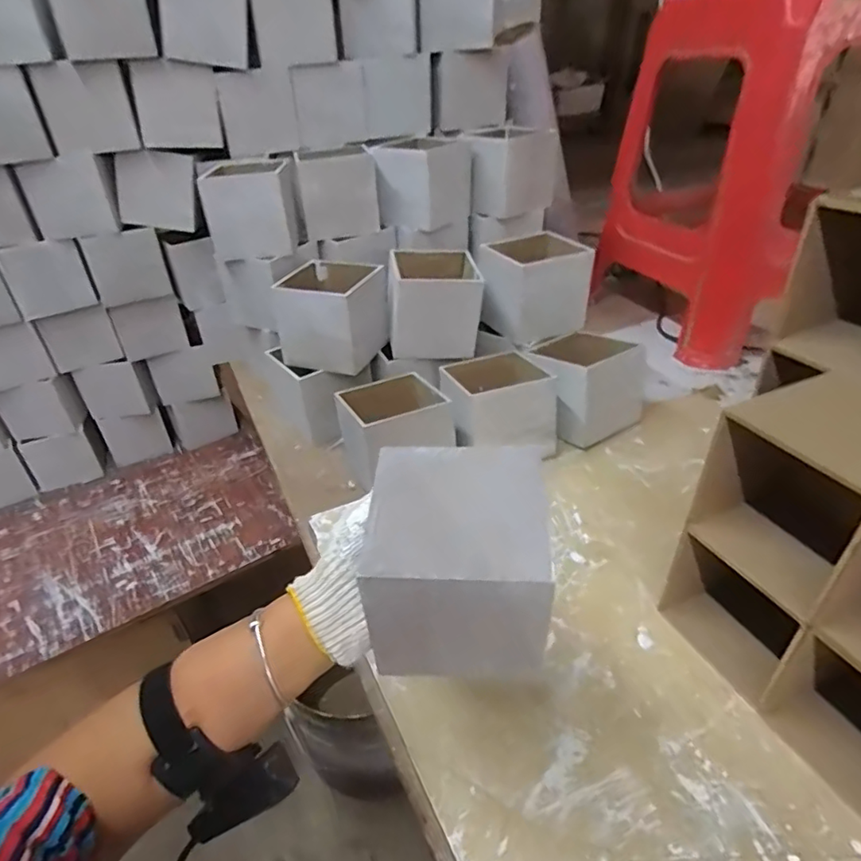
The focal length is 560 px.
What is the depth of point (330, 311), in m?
0.702
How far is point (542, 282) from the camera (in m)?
0.727
